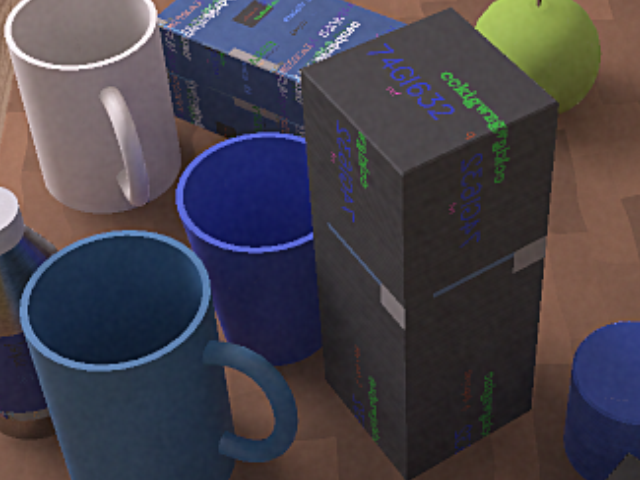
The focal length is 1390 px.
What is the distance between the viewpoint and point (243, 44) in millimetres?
760

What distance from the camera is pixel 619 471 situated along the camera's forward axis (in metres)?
0.579

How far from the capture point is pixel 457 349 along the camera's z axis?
0.592 m

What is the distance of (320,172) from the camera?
569mm

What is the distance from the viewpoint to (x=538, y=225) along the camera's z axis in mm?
566

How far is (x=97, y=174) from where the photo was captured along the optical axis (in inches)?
29.50

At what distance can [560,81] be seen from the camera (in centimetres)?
76.2

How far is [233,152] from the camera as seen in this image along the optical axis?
668 millimetres

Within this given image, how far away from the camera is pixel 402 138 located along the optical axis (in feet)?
1.675
